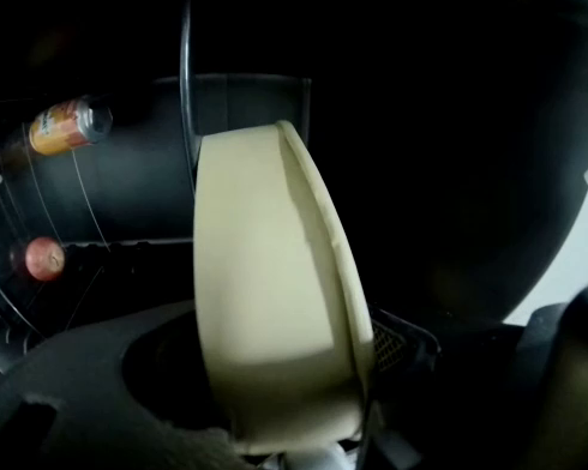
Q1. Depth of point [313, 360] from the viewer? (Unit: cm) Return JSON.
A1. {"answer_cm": 7.1}

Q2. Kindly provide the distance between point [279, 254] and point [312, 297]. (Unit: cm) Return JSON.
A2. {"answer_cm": 2.5}

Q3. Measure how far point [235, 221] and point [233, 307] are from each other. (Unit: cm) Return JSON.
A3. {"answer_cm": 4.3}

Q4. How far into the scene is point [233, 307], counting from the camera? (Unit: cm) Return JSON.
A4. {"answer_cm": 8.0}

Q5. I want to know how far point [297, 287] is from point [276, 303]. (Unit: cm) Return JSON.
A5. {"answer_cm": 1.2}

